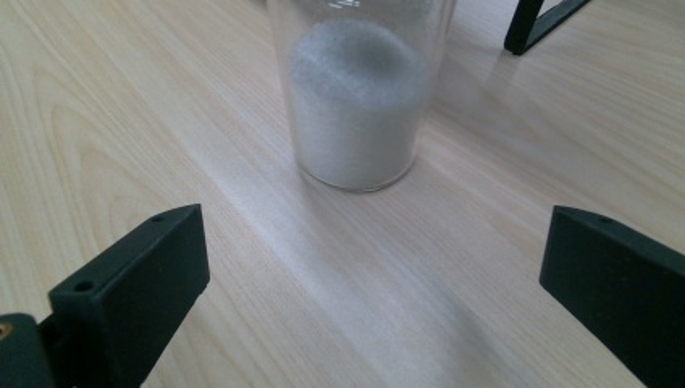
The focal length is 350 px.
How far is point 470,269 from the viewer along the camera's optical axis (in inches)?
6.69

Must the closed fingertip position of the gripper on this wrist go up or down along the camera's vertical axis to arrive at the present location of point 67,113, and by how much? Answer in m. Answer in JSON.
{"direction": "up", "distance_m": 0.058}

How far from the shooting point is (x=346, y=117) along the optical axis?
155 mm

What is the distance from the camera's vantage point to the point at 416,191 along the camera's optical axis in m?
0.195

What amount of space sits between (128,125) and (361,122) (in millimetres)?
148

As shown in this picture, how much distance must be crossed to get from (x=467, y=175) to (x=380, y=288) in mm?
88

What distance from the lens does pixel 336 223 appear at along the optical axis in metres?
0.180

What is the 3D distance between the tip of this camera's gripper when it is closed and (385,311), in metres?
0.065

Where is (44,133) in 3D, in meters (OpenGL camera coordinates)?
(-0.174, 0.036, -0.204)

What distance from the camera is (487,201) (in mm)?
195

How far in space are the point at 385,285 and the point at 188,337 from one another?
0.293ft

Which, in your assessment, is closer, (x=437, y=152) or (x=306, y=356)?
(x=306, y=356)

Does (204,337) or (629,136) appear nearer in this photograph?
(204,337)

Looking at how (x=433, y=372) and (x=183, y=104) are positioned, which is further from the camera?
(x=183, y=104)

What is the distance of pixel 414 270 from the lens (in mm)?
169

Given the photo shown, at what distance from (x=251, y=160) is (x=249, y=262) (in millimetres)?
62

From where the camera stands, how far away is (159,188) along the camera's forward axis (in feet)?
0.618

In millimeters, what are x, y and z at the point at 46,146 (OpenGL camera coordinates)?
(-169, 28, -199)

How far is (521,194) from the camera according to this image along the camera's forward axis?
20.1 cm

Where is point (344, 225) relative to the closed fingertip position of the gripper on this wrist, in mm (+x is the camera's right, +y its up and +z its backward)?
(-7, -7, -68)

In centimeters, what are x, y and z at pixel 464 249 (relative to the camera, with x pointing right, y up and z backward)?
(6.2, -2.7, -17.6)

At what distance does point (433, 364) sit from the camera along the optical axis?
147 millimetres

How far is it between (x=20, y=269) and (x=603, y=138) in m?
0.337

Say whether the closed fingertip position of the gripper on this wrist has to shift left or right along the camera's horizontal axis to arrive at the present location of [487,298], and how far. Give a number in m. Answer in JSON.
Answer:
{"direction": "right", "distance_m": 0.060}

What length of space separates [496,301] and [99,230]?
0.197 m
